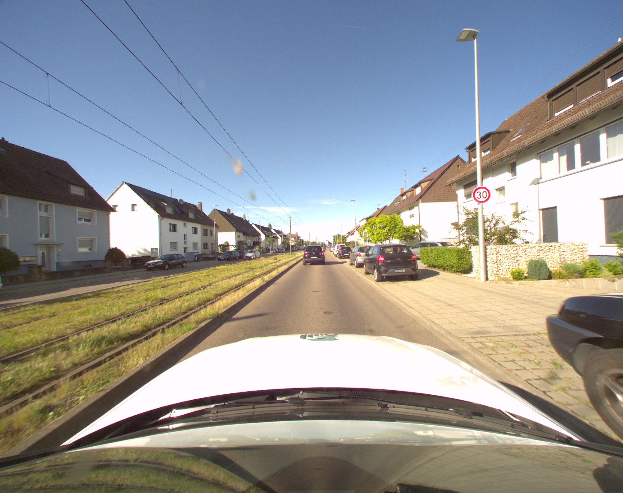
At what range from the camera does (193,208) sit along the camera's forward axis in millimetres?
48983

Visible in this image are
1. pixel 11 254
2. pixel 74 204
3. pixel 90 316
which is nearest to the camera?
pixel 90 316

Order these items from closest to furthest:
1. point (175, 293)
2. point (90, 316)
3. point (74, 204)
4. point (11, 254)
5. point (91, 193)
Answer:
point (90, 316), point (175, 293), point (11, 254), point (74, 204), point (91, 193)

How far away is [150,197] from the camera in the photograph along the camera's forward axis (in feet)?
116

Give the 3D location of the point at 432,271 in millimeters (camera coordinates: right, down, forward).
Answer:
(5530, 1244, 11043)

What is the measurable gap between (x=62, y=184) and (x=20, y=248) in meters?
7.43

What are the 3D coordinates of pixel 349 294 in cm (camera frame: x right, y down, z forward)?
(107, 153, 737)

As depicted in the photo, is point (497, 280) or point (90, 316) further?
point (497, 280)

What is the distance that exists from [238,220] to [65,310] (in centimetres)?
7222

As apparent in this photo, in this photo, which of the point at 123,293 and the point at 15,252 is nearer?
the point at 123,293

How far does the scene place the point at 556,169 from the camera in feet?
38.2

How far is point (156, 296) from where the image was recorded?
23.0ft

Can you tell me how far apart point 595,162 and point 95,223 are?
37.3 m

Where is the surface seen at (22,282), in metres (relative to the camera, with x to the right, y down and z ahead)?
(-16.87, 2.15, 13.40)

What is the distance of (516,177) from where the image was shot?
14.0 m

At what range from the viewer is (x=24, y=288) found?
1165cm

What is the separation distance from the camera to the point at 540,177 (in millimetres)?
12516

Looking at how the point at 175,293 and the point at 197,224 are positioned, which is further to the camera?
the point at 197,224

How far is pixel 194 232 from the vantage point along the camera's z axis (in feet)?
143

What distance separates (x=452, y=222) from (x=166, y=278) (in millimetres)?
28002

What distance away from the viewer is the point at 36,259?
61.4 ft

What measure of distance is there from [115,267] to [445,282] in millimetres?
28376

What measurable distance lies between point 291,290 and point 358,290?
2312 millimetres
